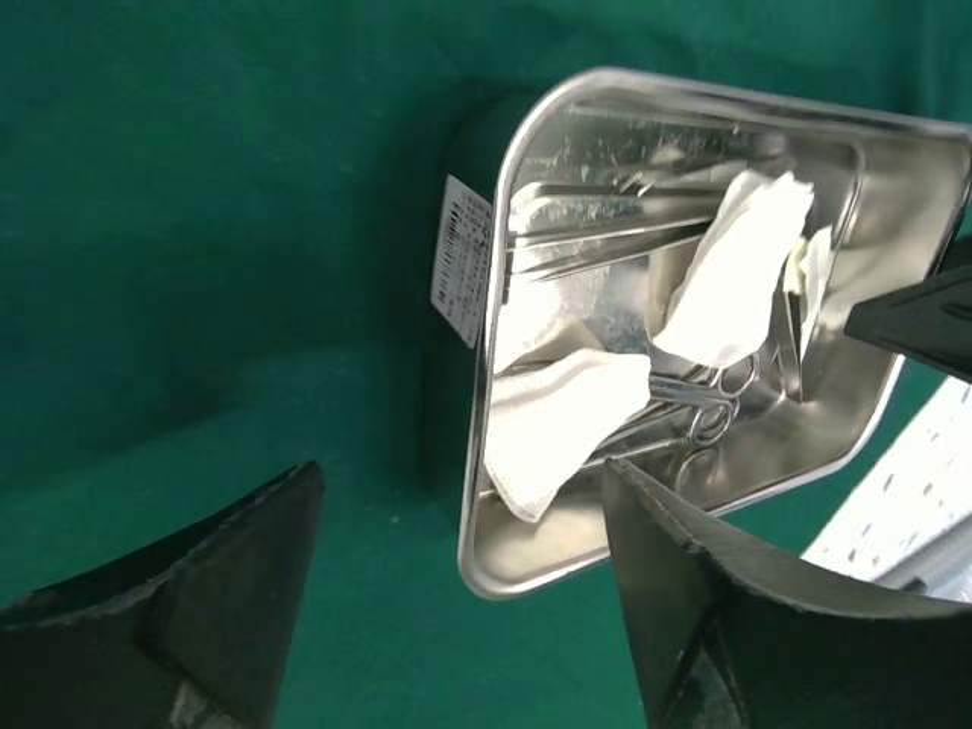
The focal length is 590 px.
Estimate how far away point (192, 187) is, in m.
0.139
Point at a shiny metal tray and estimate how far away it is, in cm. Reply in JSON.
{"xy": [889, 175], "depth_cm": 27.6}
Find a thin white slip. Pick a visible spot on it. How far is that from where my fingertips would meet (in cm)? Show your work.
Where the fingertips would meet: pixel (463, 467), depth ≈ 14.8 cm
Thin white slip: pixel (552, 413), depth ≈ 21.8 cm
Ahead = object depth - fingertip depth = 21.8 - 14.8 = 7.0 cm
Right of the fingertips ≈ 2.9 cm
Down from the fingertips ≈ -0.8 cm
Straight-line distance = sqrt(ahead^2 + right^2 + down^2) = sqrt(7.0^2 + 2.9^2 + (-0.8)^2) = 7.6 cm
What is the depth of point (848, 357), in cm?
29.7
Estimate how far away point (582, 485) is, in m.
0.252
